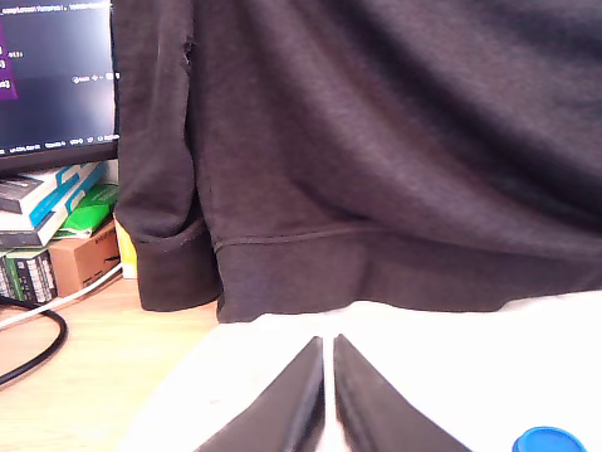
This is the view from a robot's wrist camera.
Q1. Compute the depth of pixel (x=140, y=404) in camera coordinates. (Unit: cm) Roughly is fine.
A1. 40 centimetres

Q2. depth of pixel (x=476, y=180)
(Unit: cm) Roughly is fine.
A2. 45 centimetres

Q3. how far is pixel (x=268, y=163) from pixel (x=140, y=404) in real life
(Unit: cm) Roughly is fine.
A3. 20 centimetres

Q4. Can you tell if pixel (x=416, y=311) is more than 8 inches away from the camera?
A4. yes

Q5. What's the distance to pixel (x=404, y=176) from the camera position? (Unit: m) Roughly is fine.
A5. 0.44 metres

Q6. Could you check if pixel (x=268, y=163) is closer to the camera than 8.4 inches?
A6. no

